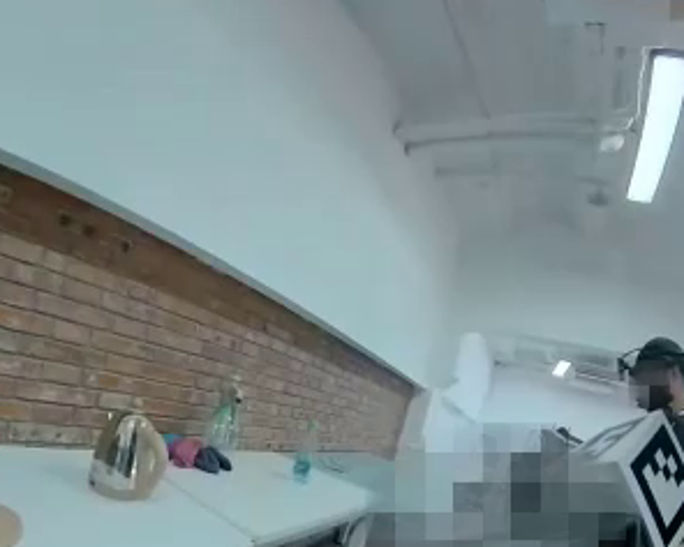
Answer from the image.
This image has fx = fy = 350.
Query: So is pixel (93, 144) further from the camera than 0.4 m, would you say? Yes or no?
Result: yes
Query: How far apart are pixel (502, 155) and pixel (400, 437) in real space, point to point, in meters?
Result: 2.67 m
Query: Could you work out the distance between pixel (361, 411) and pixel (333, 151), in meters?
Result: 1.71 m
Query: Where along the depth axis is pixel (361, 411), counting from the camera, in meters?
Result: 2.42 m
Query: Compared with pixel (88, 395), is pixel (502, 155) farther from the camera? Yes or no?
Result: yes
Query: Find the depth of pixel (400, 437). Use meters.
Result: 3.28 m
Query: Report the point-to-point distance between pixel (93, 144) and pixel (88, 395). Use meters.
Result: 0.69 m
